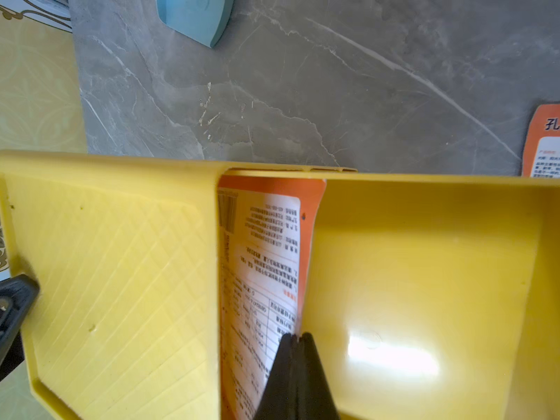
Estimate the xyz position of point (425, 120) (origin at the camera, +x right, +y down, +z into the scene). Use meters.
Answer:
(0.148, -0.084, 0.233)

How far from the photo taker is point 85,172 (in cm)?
12.4

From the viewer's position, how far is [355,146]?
26.9 cm

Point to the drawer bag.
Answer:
(262,272)

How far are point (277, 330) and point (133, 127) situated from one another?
1.620 feet

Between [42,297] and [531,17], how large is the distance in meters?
0.434

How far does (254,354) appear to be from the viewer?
10.8 centimetres

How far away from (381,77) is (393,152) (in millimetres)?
76

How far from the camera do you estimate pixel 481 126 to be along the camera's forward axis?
21.1 cm

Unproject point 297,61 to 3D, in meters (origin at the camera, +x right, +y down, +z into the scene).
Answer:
(0.022, -0.169, 0.290)

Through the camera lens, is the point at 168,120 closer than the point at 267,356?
No

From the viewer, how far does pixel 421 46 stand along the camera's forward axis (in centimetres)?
22.6

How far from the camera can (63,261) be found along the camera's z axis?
6.09 inches

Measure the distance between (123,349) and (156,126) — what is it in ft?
1.263

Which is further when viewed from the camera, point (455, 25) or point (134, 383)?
point (455, 25)

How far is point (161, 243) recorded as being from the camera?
0.336 feet

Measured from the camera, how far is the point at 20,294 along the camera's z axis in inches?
6.92

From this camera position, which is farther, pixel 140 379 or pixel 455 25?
pixel 455 25
